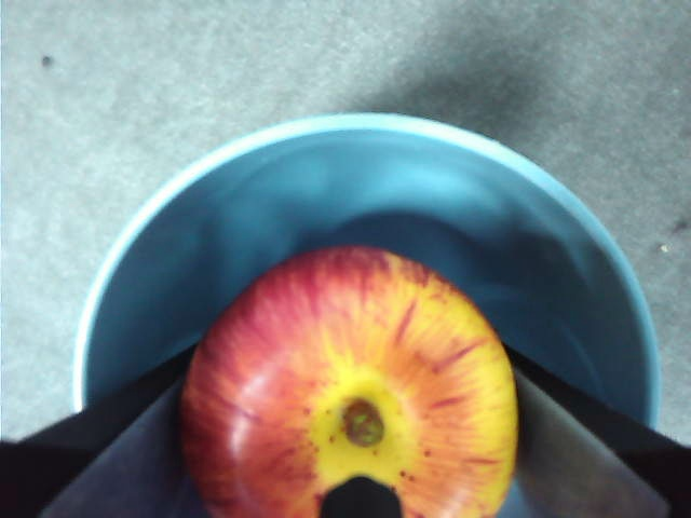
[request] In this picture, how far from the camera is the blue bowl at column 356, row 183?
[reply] 13.3 centimeters.
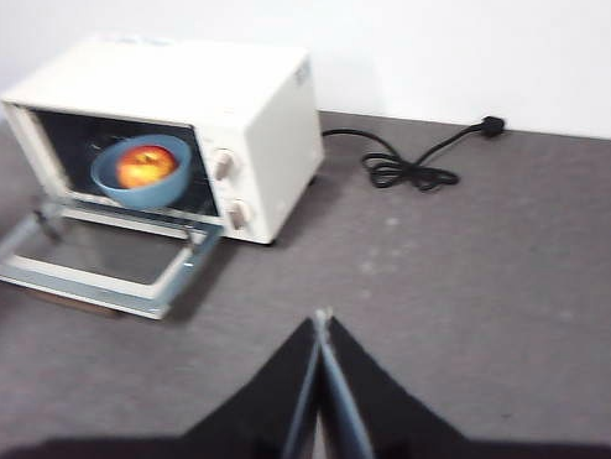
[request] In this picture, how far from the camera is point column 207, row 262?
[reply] 74.5 centimeters.
